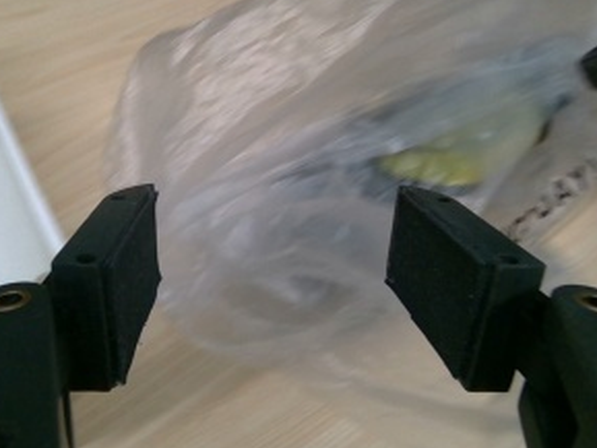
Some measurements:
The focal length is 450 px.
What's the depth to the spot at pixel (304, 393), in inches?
Looks like 8.8 in.
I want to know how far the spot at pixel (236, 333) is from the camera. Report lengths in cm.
22.9 cm or so.
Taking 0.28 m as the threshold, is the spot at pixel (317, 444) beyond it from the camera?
no
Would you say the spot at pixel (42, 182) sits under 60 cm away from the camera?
yes
